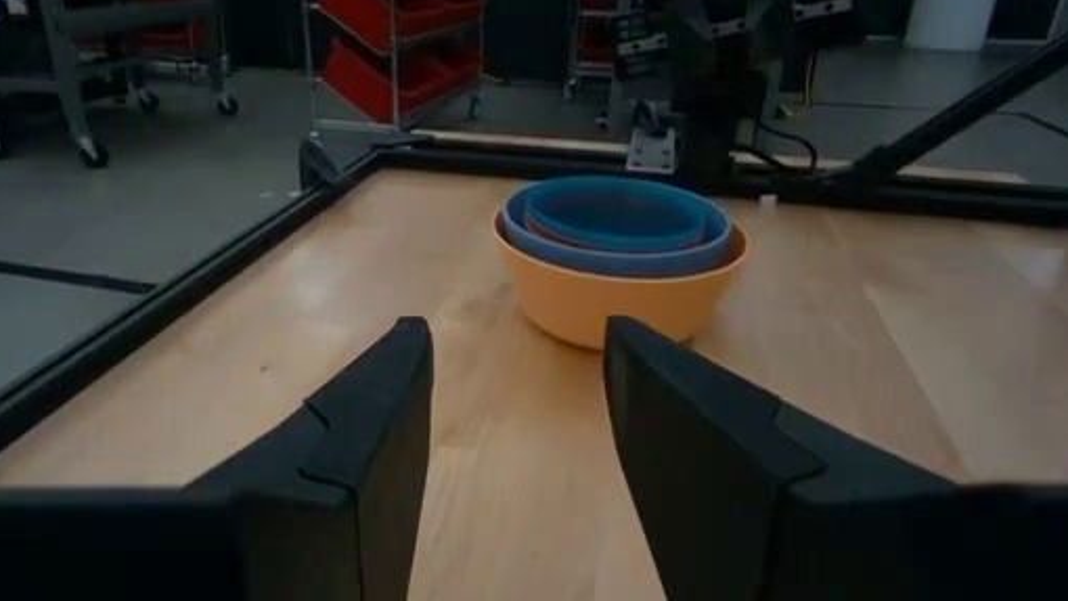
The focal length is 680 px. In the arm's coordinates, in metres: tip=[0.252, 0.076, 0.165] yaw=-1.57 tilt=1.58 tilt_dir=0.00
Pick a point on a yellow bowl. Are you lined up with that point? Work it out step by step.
Yellow bowl: at (570, 298)
Where the gripper would land if lowered vertically: below the picture
Gap right in the picture ~ 0.054 m
Gap up in the picture ~ 0.274 m
Picture right, in the arm's axes = (cos(yaw), sin(yaw)) = (cos(-1.57), sin(-1.57)) = (0.001, -1.000)
Picture up, in the arm's axes = (-sin(yaw), cos(yaw)) = (1.000, 0.001)
Move = gap right * picture right + gap up * picture up = 0.054 * (0.001, -1.000) + 0.274 * (1.000, 0.001) = (0.274, -0.054) m
New position = tip + move = (0.252, 0.076) + (0.274, -0.054) = (0.526, 0.022) m
Length of the move = sqrt(0.274**2 + (-0.054)**2) = 0.279 m
Lined up (within 0.02 m)? 0.279 >= 0.02, so no
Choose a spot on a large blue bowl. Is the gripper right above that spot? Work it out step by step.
Large blue bowl: at (620, 214)
Where the gripper would land if lowered vertically: below the picture
Gap right in the picture ~ 0.105 m
Gap up in the picture ~ 0.380 m
Picture right, in the arm's axes = (cos(yaw), sin(yaw)) = (cos(-1.57), sin(-1.57)) = (0.001, -1.000)
Picture up, in the arm's axes = (-sin(yaw), cos(yaw)) = (1.000, 0.001)
Move = gap right * picture right + gap up * picture up = 0.105 * (0.001, -1.000) + 0.380 * (1.000, 0.001) = (0.380, -0.105) m
New position = tip + move = (0.252, 0.076) + (0.380, -0.105) = (0.632, -0.029) m
Length of the move = sqrt(0.380**2 + (-0.105)**2) = 0.394 m
Lined up (within 0.02 m)? 0.394 >= 0.02, so no
